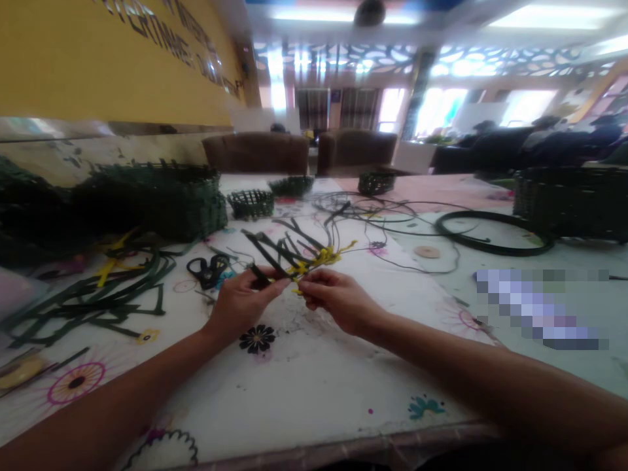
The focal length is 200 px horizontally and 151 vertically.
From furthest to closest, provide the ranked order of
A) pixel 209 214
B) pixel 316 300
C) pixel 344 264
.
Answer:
pixel 209 214, pixel 344 264, pixel 316 300

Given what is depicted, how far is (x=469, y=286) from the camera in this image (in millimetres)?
392

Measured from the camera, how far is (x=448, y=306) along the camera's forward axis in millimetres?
339

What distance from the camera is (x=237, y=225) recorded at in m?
0.64

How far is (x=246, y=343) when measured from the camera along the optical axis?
282 mm

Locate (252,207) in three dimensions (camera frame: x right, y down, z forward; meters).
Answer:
(-0.214, -0.127, 0.703)

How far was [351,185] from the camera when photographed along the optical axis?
1.03 meters

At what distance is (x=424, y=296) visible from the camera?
36.0cm

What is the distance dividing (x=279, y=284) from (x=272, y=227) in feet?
1.25

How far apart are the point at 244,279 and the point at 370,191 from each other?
0.79 m

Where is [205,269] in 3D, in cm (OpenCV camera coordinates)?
(-23.0, 9.6, 42.5)

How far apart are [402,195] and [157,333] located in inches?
38.09

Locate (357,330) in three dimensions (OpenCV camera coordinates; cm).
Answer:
(5.1, 15.0, 23.8)

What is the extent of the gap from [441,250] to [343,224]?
0.878ft

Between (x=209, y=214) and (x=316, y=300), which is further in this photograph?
(x=209, y=214)

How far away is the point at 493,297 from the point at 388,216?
15.48 inches

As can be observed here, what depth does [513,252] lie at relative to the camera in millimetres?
493

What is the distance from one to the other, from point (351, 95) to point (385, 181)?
5.24 m

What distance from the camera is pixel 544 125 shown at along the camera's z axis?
2891 millimetres

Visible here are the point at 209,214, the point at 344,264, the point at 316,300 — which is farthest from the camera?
the point at 209,214

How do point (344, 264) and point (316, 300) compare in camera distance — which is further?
point (344, 264)

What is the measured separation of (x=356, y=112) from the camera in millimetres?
5037
